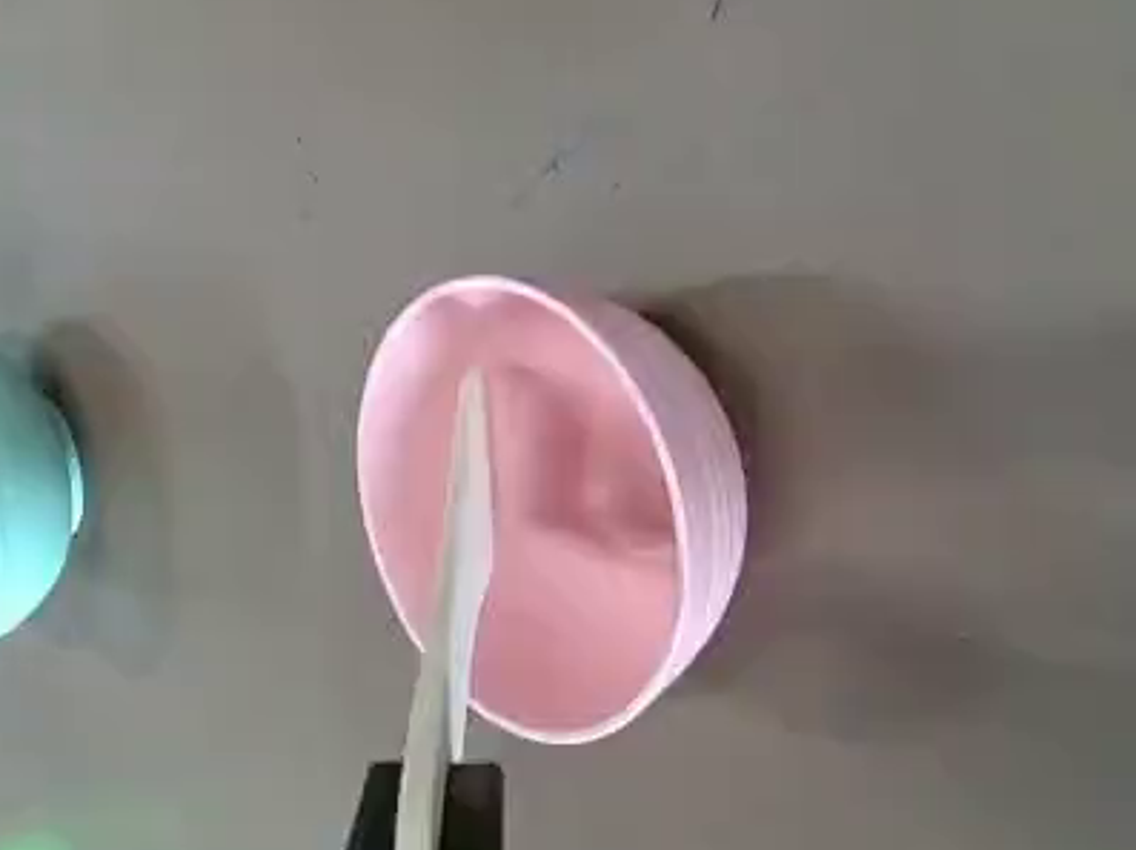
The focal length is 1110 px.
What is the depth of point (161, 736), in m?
0.623
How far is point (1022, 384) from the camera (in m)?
0.236
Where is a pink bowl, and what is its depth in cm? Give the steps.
Position in the image: (619, 467)
Edges: (393, 328), (694, 657)
Span in pixels = √((694 − 393)² + (657 − 328)²) = 446 px
True span ≈ 11.8 cm
Distance = focal length × true span ÷ span in pixels = 1110 × 11.8 ÷ 446 = 29.4 cm
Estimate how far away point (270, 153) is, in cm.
43.4
